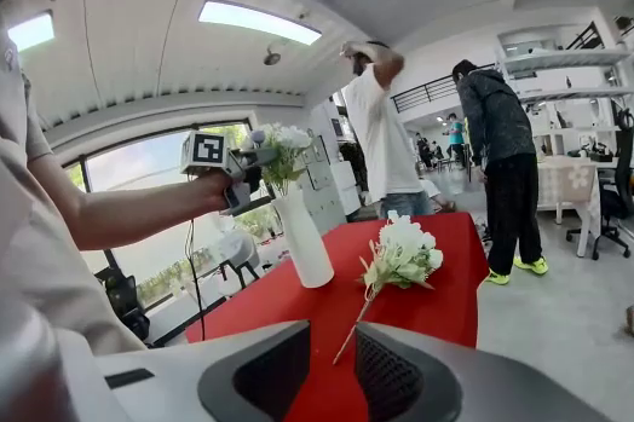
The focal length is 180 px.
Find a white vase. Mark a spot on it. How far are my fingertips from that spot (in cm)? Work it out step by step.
Where the fingertips would meet: at (325, 321), depth ≈ 10.7 cm
White vase: at (305, 242), depth ≈ 42.6 cm
Ahead = object depth - fingertip depth = 42.6 - 10.7 = 31.9 cm
Right of the fingertips ≈ -6.5 cm
Down from the fingertips ≈ -3.6 cm
Straight-line distance = √(ahead² + right² + down²) = √(31.9² + (-6.5)² + (-3.6)²) = 32.8 cm
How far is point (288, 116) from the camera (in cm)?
308.7
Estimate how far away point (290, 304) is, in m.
0.416
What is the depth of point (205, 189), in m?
0.286
